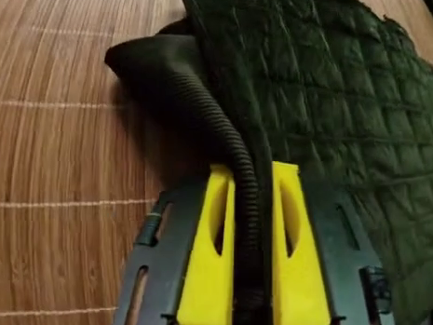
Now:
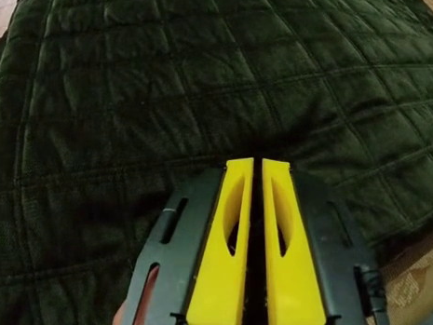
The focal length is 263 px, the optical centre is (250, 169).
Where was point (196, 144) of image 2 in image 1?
[372, 178]
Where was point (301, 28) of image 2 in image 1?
[407, 100]
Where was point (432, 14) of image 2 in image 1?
out of view
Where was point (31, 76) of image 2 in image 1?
[254, 67]
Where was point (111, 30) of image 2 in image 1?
[307, 50]
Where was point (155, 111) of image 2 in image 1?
[351, 145]
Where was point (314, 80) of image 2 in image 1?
[414, 147]
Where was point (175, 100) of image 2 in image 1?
[359, 140]
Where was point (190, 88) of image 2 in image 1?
[365, 134]
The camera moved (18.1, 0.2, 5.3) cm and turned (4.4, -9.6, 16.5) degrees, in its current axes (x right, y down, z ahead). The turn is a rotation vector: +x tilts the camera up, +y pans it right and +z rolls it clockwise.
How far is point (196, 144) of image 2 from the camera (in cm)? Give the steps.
In image 1: (372, 178)
Lens distortion: too large to triangulate
Depth: about 15.3 cm
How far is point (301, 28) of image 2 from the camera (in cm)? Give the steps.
In image 1: (407, 100)
Lens distortion: too large to triangulate
Depth: about 22.9 cm
